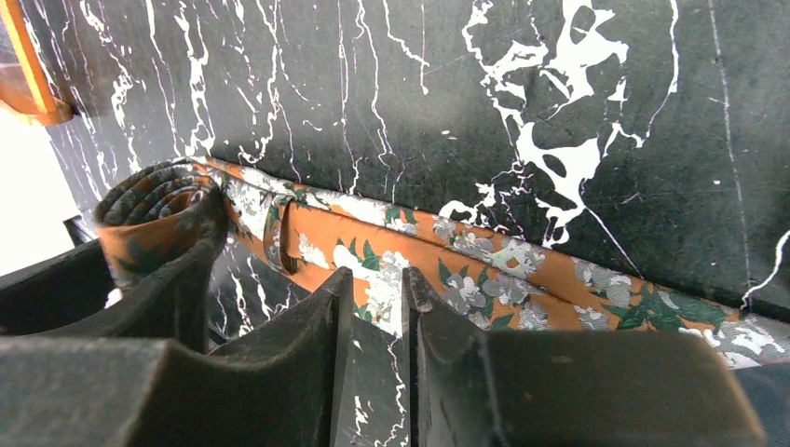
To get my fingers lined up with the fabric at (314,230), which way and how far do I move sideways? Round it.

left by 3 centimetres

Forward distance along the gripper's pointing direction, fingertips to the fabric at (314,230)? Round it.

~5 centimetres

